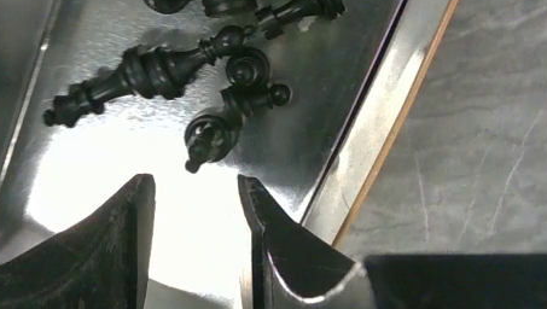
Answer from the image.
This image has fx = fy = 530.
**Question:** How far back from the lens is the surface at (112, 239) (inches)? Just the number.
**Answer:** 4.3

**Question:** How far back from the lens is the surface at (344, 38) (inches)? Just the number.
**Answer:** 7.3

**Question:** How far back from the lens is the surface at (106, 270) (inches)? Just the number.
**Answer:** 4.1

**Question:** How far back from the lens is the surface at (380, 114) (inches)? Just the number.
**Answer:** 6.8

